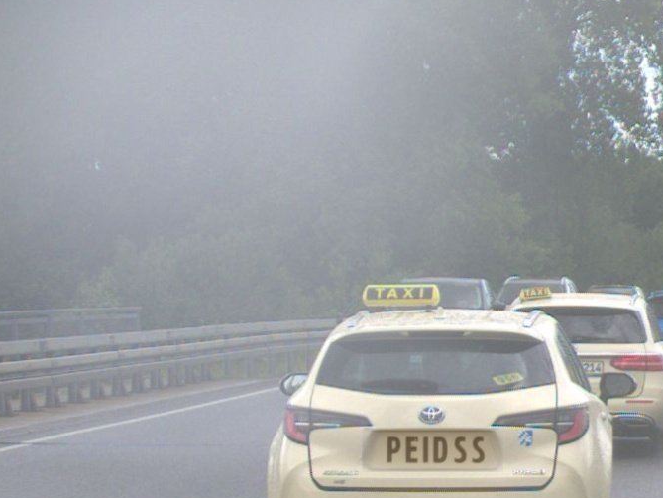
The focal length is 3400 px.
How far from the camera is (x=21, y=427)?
114ft

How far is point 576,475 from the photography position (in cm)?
1653

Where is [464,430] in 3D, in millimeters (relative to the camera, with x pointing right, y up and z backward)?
(643, -872, -16493)

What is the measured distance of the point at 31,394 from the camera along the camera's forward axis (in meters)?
38.2

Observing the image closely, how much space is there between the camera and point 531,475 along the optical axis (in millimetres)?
16501

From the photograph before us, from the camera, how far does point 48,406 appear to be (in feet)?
128

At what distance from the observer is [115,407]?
4075 centimetres

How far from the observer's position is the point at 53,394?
129 feet

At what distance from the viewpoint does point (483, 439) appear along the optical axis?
16483 millimetres

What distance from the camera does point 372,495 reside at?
54.3ft
